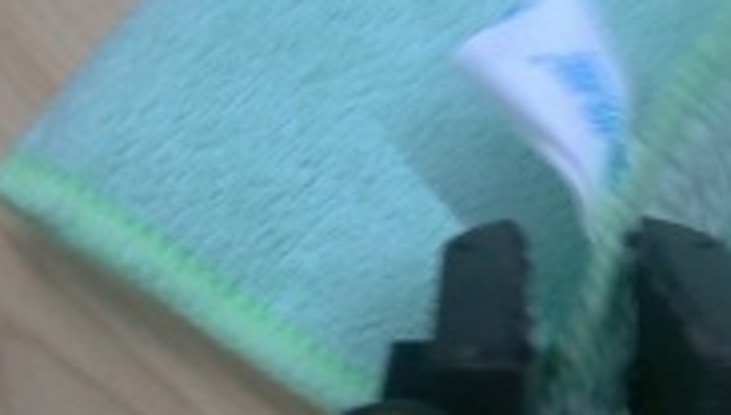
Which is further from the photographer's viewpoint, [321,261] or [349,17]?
[349,17]

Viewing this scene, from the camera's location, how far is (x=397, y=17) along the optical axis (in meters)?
0.16

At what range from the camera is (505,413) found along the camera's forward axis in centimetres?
7.3

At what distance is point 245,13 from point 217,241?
4.5 cm

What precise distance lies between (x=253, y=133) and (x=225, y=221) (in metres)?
0.02

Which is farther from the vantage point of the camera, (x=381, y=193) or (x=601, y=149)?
(x=381, y=193)

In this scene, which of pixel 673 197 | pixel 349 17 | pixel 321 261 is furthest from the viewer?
pixel 349 17

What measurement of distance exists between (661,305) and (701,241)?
14mm

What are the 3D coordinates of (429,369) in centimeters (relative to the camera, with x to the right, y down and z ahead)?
(0.6, 1.4, 7.3)

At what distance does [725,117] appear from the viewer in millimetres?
117

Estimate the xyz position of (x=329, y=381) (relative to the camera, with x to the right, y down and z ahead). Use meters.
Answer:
(-0.005, 0.025, 0.125)

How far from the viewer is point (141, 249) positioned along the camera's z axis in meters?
0.14

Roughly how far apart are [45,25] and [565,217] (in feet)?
0.34

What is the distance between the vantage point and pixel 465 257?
9.4cm

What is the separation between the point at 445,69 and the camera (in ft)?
0.49

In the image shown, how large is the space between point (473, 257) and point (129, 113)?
3.25 inches

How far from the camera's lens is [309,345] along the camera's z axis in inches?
5.07

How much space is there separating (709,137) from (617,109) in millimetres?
13

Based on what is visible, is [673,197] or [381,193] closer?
[673,197]

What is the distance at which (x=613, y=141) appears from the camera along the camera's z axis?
0.364ft

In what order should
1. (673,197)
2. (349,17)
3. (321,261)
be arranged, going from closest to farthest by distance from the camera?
1. (673,197)
2. (321,261)
3. (349,17)

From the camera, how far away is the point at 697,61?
125 mm

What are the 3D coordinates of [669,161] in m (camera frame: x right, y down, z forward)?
(0.039, -0.006, 0.108)
